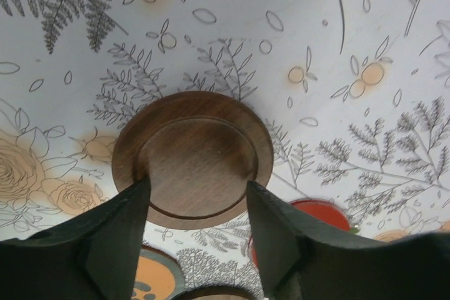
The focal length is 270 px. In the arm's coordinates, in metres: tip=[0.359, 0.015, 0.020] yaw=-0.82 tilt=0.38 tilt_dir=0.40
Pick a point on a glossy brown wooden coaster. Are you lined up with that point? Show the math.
Glossy brown wooden coaster: at (194, 142)
Going straight down, the gripper lands at: (195, 183)
Error right in the picture ≈ -0.001 m
Error up in the picture ≈ 0.027 m
Picture right, in the arm's axes = (cos(yaw), sin(yaw)) = (cos(-0.82), sin(-0.82)) = (0.682, -0.731)
Picture up, in the arm's axes = (-sin(yaw), cos(yaw)) = (0.731, 0.682)
Move = error right × picture right + error up × picture up = -0.001 × (0.682, -0.731) + 0.027 × (0.731, 0.682) = (0.019, 0.019) m
New position = tip + move = (0.359, 0.015) + (0.019, 0.019) = (0.378, 0.034) m
Length of the move = √(0.019² + 0.019²) = 0.027 m
Lined up (within 0.02 m)? 0.027 ≥ 0.02, so no
